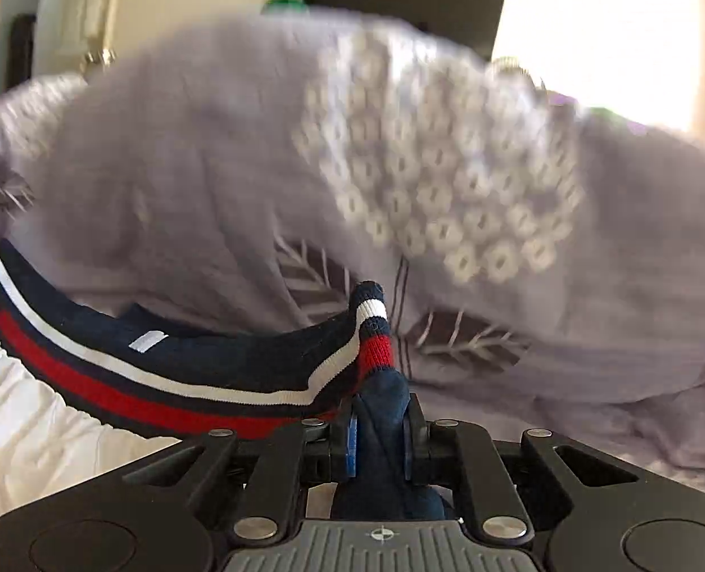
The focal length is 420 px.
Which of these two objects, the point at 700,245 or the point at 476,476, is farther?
the point at 700,245

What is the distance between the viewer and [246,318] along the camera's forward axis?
36.2cm

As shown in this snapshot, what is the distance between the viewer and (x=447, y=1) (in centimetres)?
127.9

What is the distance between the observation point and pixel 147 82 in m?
0.328

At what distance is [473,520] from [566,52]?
1816 millimetres

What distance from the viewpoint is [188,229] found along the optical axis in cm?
35.0

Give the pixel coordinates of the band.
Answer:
(175, 383)

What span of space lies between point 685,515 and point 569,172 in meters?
0.268

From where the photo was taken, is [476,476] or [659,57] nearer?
[476,476]

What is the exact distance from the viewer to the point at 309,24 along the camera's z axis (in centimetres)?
31.2

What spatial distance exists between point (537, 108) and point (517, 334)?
16.7cm

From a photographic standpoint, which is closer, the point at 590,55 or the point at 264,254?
the point at 264,254

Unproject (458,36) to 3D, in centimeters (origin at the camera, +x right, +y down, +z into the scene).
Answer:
(37.2, -93.0, 133.1)

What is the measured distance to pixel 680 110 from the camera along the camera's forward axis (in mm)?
1274

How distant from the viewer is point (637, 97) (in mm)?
1326

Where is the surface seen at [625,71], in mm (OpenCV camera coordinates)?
(1089, -902, 1297)

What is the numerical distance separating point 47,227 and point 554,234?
20.39 inches

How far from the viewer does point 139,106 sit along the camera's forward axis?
0.333m
